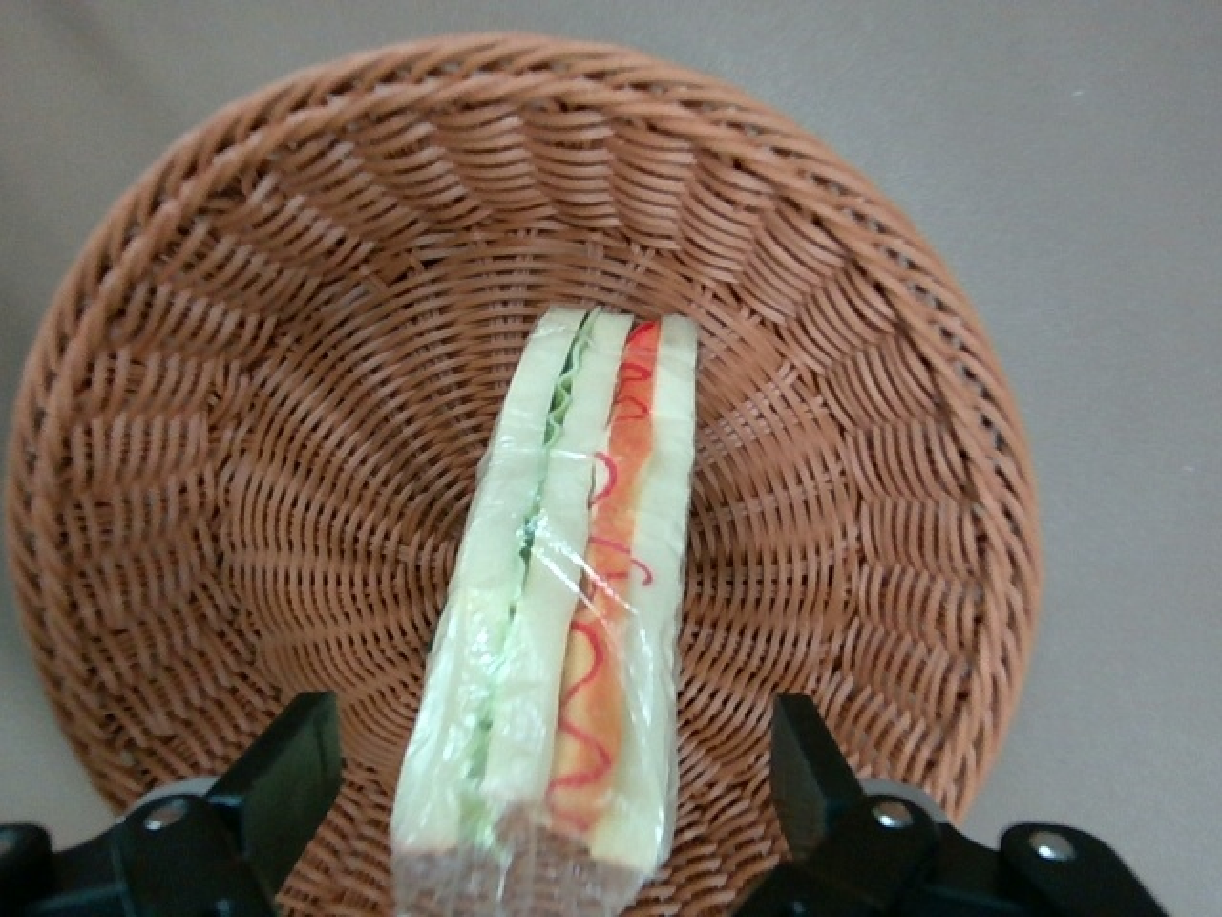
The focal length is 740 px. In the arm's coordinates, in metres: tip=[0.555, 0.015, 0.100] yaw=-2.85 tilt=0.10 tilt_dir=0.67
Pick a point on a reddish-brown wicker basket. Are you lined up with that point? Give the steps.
Reddish-brown wicker basket: pixel (210, 384)
Where the gripper would land: (561, 705)
Offset right in the picture ≈ -0.125 m
Offset up in the picture ≈ 0.064 m
Picture right, in the arm's axes = (cos(yaw), sin(yaw)) = (cos(-2.85), sin(-2.85)) = (-0.958, -0.287)
Picture up, in the arm's axes = (-sin(yaw), cos(yaw)) = (0.287, -0.958)
Move = offset right × picture right + offset up × picture up = -0.125 × (-0.958, -0.287) + 0.064 × (0.287, -0.958) = (0.138, -0.025) m
Goal = tip + move = (0.555, 0.015) + (0.138, -0.025) = (0.693, -0.010) m
Distance to move = √(0.138² + (-0.025)²) = 0.140 m
Lined up (within 0.02 m)? 0.140 ≥ 0.02, so no
